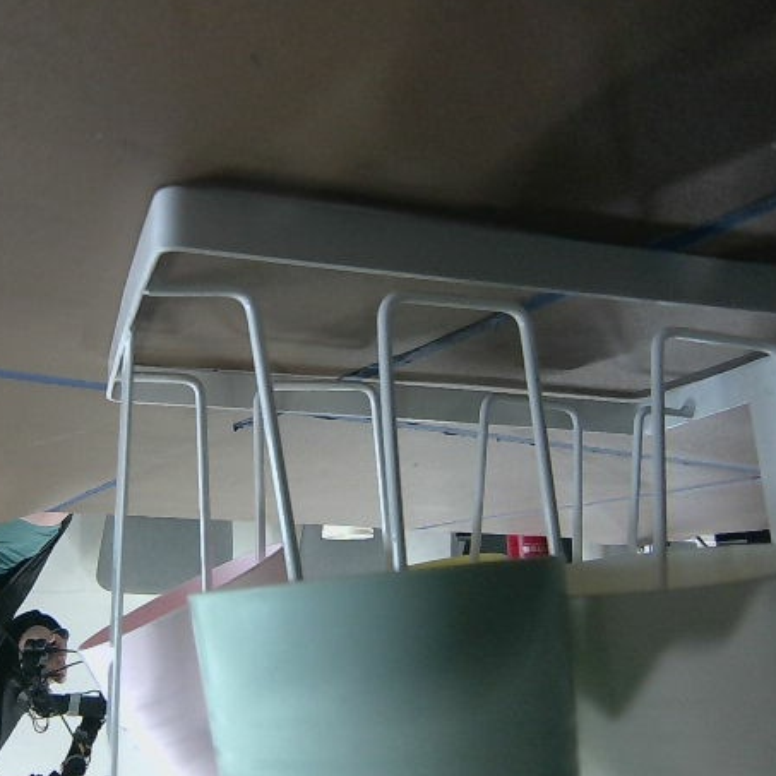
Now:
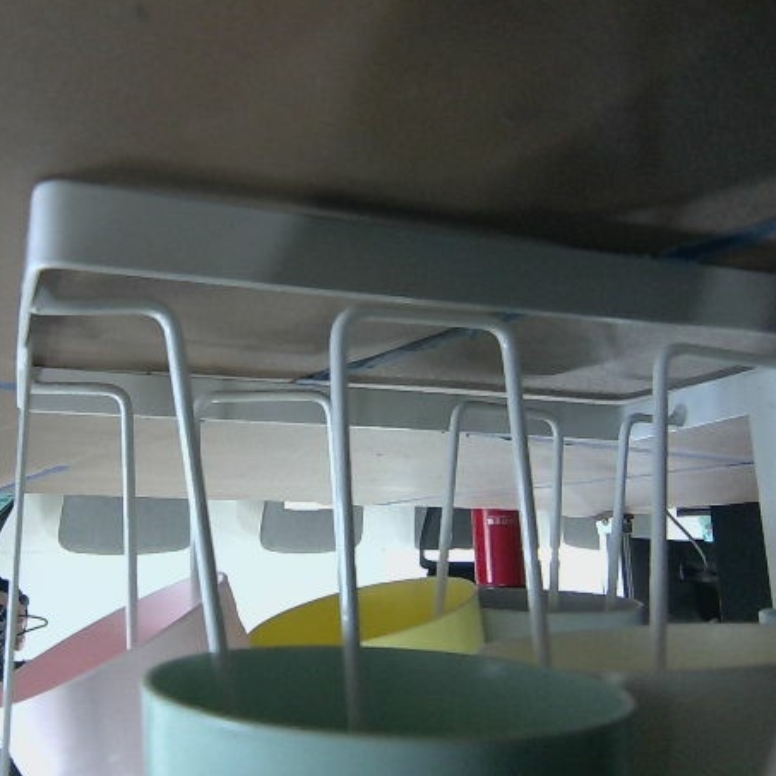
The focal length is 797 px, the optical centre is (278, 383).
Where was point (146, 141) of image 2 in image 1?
[244, 153]
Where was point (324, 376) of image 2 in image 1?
[367, 370]
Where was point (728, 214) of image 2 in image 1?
[697, 208]
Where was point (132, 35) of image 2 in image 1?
[246, 74]
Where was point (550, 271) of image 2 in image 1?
[556, 257]
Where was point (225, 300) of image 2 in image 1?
[289, 293]
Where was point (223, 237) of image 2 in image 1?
[297, 228]
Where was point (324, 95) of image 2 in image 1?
[378, 115]
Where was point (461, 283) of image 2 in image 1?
[484, 266]
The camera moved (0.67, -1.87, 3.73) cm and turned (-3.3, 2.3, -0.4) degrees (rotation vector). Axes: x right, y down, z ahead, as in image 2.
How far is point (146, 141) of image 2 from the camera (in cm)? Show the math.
Match in image 1: (244, 153)
Lens distortion: small
Corrected for the turn = (244, 153) rotated by (3.3, -2.3, 0.4) degrees = (213, 101)
Parallax in x = 213 - 146 = 67 px
Pixels from centre = 213 - 278 = -65 px
Depth = (focal length · move right - pixels from centre · move ahead) / parallax = (797 · 0.67 - (-65) · 3.73) / 67 = (533.99 - (-242.45)) / 67 = 776.44 / 67 = 11.6 cm
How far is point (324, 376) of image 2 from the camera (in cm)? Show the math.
Match in image 1: (367, 370)
Lens distortion: small
Corrected for the turn = (367, 370) rotated by (3.3, -2.3, 0.4) degrees = (335, 325)
Parallax in y = 325 - 376 = -51 px
Pixels from centre = 325 - 383 = -58 px
Depth = (focal length · move down - pixels from centre · move ahead) / parallax = (797 · (-1.87) - (-58) · 3.73) / (-51) = (-1490.39 - (-216.34)) / (-51) = -1274.05 / (-51) = 25.0 cm
